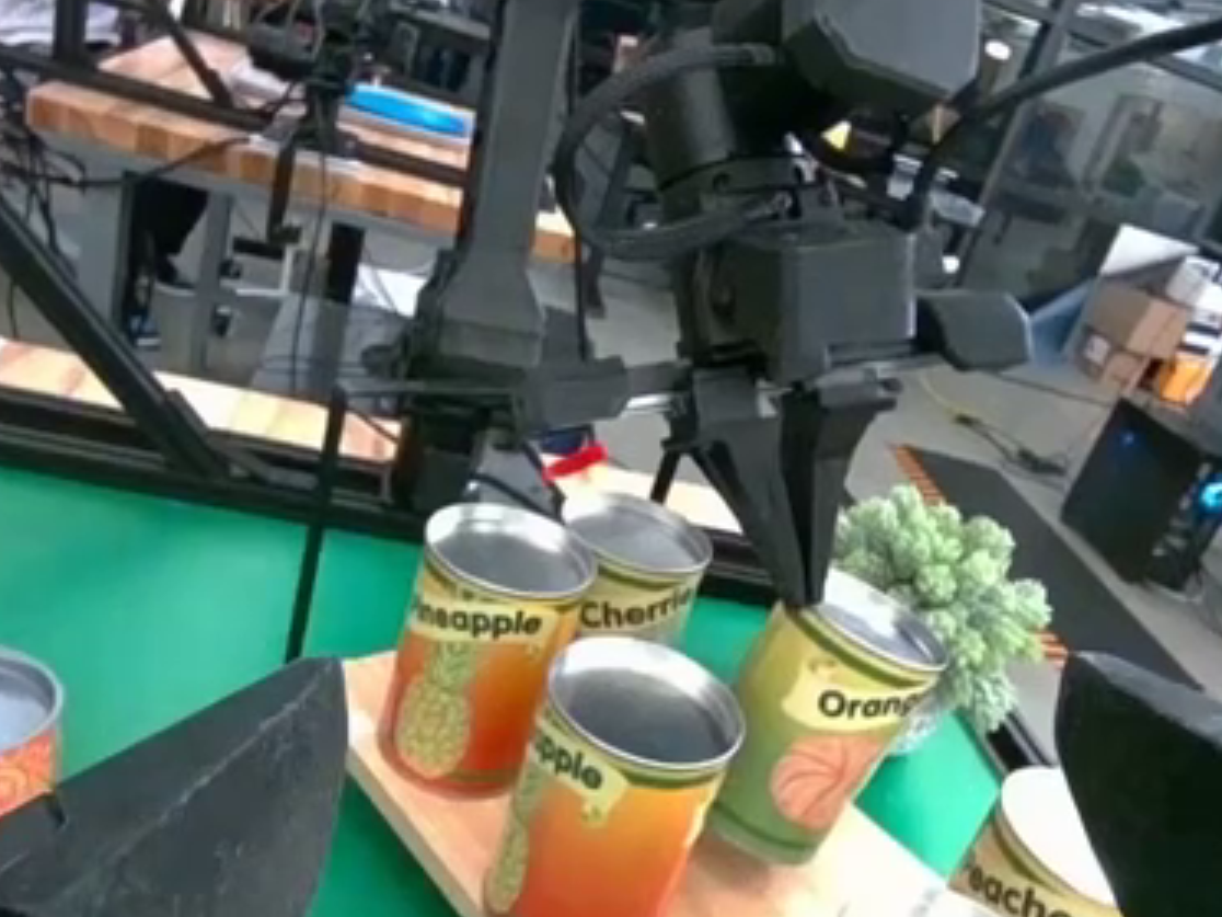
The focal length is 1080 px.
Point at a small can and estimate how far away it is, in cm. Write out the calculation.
Position in the image: (507, 576)
Opposite edges: (451, 794), (520, 510)
Span in the image = √((520 - 451)² + (794 - 510)²) = 292 px
Real span ≈ 11.6 cm
Depth = focal length · real span / span in the image = 1080 · 11.6 / 292 = 42.9 cm
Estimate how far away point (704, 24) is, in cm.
37.8
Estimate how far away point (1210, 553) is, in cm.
378.4
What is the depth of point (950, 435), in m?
4.31
